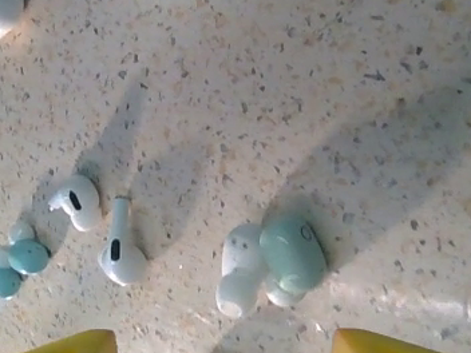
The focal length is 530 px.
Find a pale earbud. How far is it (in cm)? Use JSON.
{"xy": [245, 269], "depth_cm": 15.1}
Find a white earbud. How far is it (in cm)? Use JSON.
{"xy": [75, 197], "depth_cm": 20.4}
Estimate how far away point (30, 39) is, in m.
0.229
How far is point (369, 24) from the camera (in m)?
0.127
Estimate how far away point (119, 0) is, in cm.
18.6
